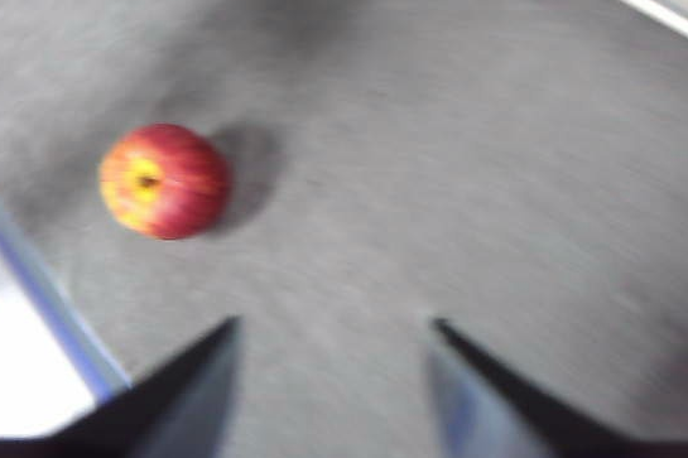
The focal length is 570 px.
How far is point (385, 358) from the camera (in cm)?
33.4
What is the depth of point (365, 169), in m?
0.362
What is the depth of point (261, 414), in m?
0.348
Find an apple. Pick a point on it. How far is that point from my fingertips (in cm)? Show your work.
Where the fingertips would meet: pixel (336, 329), depth ≈ 13.4 cm
Apple: pixel (166, 181), depth ≈ 33.8 cm
Ahead = object depth - fingertip depth = 33.8 - 13.4 = 20.4 cm
Right of the fingertips ≈ -10.1 cm
Down from the fingertips ≈ -4.9 cm
Total distance = √(ahead² + right² + down²) = √(20.4² + (-10.1)² + (-4.9)²) = 23.3 cm
